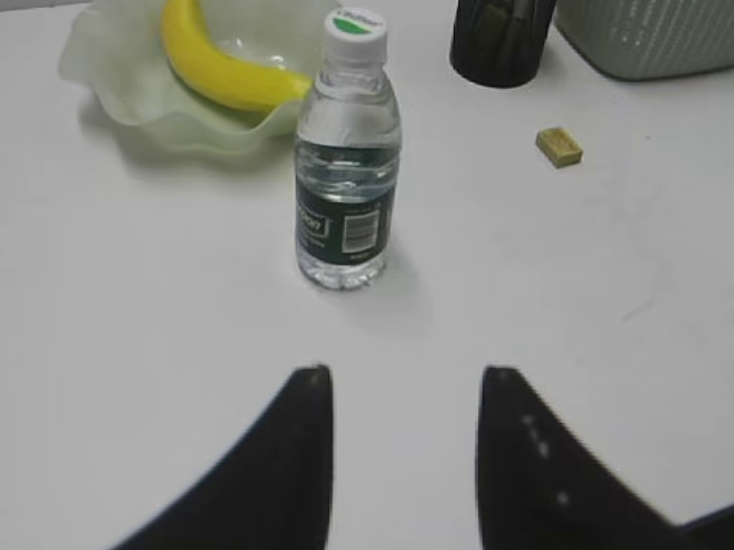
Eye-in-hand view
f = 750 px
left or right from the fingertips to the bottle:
Left
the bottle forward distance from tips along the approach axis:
11 inches
